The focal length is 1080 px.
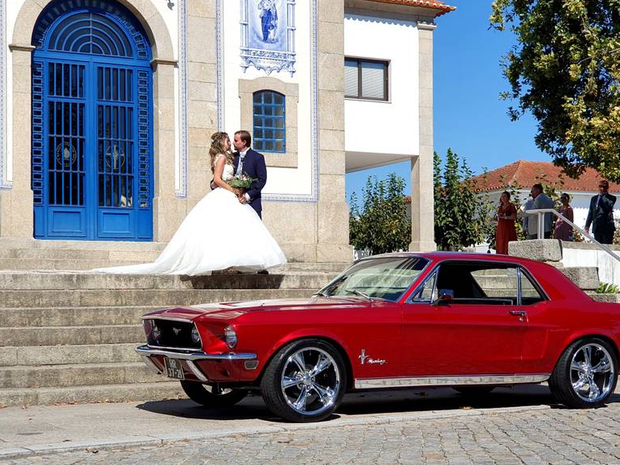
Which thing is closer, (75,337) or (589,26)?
(75,337)

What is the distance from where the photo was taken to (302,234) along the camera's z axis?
20.0 metres

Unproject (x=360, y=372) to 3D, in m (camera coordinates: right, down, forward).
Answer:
(0.44, 1.22, 9.46)

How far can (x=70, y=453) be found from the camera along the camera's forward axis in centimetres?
770

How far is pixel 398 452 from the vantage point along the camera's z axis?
25.3 ft

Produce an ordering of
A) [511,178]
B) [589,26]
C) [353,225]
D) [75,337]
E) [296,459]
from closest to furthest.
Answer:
1. [296,459]
2. [75,337]
3. [589,26]
4. [353,225]
5. [511,178]

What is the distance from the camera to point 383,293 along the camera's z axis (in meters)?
10.1

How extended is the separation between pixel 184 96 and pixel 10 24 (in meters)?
3.20

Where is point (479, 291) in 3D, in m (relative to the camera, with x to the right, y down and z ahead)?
(1.63, 0.57, 10.42)

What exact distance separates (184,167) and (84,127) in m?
1.87

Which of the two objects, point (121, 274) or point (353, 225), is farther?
point (353, 225)

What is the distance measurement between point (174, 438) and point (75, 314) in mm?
4567

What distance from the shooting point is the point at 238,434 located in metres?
8.52

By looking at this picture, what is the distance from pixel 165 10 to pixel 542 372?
11335 mm

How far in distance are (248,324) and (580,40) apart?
794 inches

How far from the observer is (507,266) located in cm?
1065

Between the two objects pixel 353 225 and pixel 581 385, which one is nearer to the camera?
pixel 581 385

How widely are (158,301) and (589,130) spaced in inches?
611

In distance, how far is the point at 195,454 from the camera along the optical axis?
7.61 m

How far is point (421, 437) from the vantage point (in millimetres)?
8524

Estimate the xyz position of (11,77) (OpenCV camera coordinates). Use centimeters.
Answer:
(-494, -256, 1785)

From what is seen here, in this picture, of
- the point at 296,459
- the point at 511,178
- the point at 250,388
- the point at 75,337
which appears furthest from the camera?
the point at 511,178

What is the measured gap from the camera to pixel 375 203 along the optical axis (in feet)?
165
